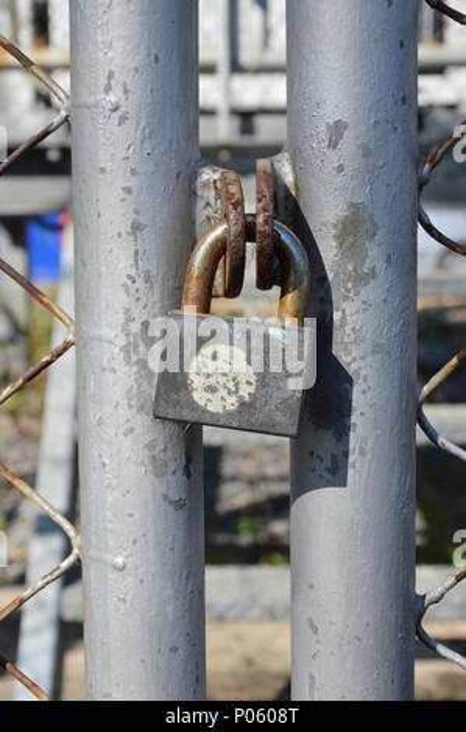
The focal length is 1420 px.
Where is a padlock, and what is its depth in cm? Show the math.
Pixel: (237, 349)
Endpoints: (220, 425), (275, 223)
Span in the image = √((275 − 220)² + (425 − 223)²) = 209 px
True span ≈ 8.2 cm
Distance from the camera = focal length × true span ÷ span in the image = 1420 × 8.2 ÷ 209 = 55.7 cm
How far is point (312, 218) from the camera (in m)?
0.570
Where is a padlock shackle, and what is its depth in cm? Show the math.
Pixel: (217, 253)
Endpoints: (187, 270), (309, 273)
Span in the image = √((309 − 187)² + (273 − 270)²) = 122 px
True span ≈ 4.8 cm
Distance from the camera = focal length × true span ÷ span in the image = 1420 × 4.8 ÷ 122 = 55.9 cm
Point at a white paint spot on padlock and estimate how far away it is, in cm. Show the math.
Pixel: (222, 379)
Endpoints: (206, 346), (236, 408)
Span in the image = √((236 − 206)² + (408 − 346)²) = 69 px
True span ≈ 2.7 cm
Distance from the camera = focal length × true span ÷ span in the image = 1420 × 2.7 ÷ 69 = 55.6 cm
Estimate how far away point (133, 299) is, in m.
0.569
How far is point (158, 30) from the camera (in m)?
0.553
